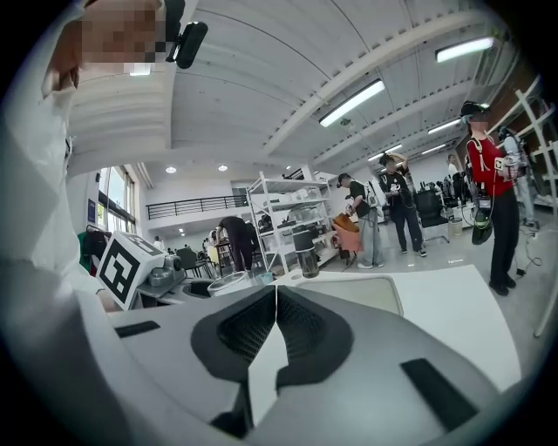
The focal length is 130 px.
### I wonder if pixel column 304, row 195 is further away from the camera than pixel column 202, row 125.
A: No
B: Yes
B

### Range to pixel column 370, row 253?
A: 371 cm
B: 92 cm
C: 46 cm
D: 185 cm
D

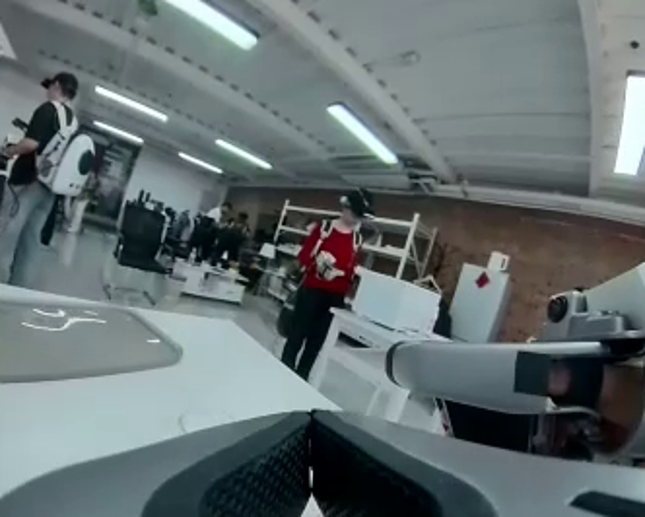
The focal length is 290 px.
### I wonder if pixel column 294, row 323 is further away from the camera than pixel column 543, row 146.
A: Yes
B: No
B

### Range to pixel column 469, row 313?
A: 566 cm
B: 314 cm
B

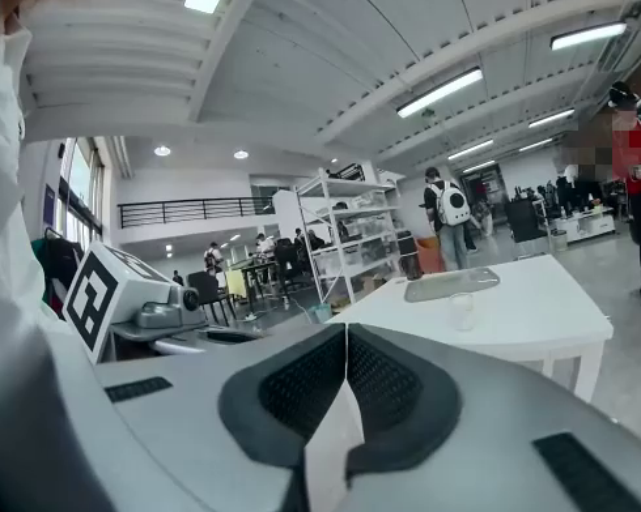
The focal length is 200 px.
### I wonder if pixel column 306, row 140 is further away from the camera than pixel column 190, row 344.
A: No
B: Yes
B

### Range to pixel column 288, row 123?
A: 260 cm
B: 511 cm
A

